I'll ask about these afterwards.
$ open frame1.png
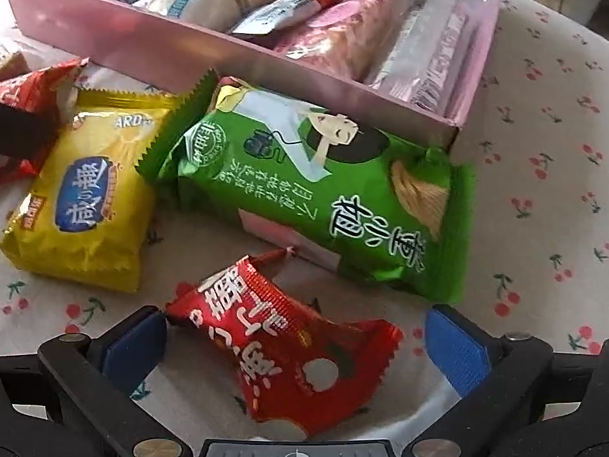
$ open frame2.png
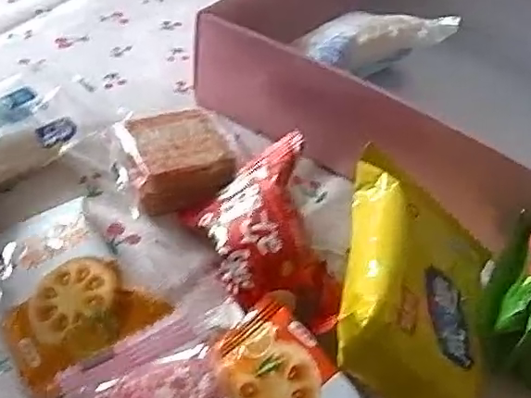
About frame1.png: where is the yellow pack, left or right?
left
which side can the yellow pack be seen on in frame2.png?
right
